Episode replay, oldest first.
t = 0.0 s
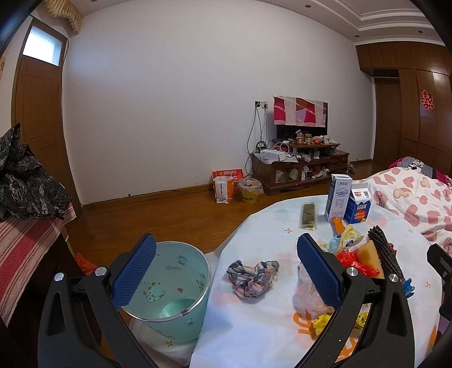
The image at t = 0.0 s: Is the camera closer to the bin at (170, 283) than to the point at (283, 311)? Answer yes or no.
no
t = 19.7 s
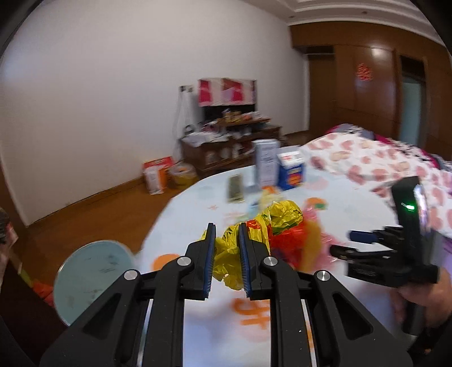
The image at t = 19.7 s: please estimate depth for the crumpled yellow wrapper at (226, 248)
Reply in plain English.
The distance from the camera to the crumpled yellow wrapper at (226, 248) comes out to 122 millimetres.
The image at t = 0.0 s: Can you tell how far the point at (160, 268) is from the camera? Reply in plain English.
By my estimate, the point at (160, 268) is 417 millimetres from the camera.
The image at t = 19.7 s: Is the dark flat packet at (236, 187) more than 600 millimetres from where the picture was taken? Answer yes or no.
no
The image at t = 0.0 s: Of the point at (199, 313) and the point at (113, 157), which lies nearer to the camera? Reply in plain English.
Between the point at (199, 313) and the point at (113, 157), the one closer to the camera is the point at (199, 313).
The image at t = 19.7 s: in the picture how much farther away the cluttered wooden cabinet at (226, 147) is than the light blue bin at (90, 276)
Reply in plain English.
Depth-wise, the cluttered wooden cabinet at (226, 147) exceeds the light blue bin at (90, 276) by 1741 millimetres.
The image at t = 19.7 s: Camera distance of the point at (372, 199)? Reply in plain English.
The point at (372, 199) sits 357 millimetres from the camera.
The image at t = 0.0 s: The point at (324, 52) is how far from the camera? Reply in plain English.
The depth of the point at (324, 52) is 1936 millimetres.
